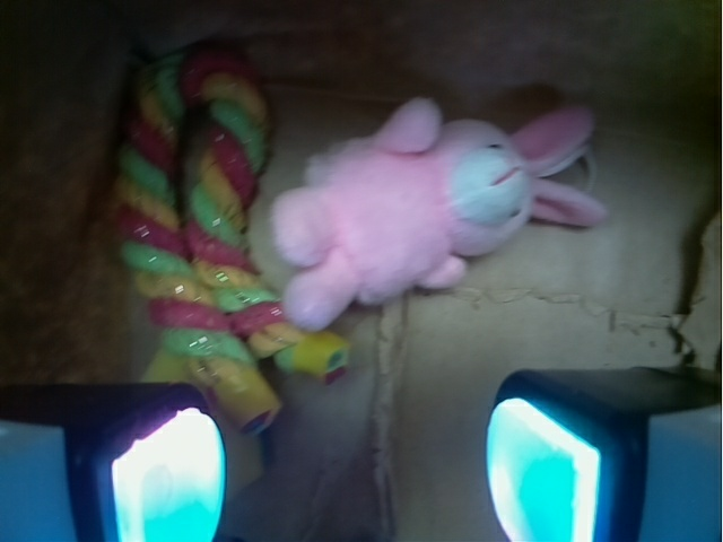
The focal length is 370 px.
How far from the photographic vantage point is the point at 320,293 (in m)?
0.094

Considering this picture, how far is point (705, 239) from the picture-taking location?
0.388 feet

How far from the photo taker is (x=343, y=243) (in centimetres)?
9.8

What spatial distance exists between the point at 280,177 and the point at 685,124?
0.143 metres

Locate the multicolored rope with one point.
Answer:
(198, 242)

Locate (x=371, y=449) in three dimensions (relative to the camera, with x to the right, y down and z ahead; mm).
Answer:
(9, 59, 125)

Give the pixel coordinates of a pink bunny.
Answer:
(429, 208)

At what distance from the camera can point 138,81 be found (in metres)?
0.114

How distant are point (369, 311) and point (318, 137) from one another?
0.203ft

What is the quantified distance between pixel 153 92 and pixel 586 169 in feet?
0.478

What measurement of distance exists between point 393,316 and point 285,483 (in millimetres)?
68

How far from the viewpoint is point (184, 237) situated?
0.119 m

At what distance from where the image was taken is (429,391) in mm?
126

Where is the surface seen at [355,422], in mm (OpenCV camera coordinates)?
(4, 50, 126)

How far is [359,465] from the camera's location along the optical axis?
125mm

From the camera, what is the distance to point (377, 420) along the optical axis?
12.5 centimetres
